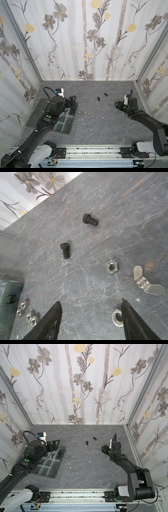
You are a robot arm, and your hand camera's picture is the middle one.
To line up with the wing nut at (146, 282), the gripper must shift right.
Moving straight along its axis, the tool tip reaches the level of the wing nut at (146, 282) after 0.052 metres.
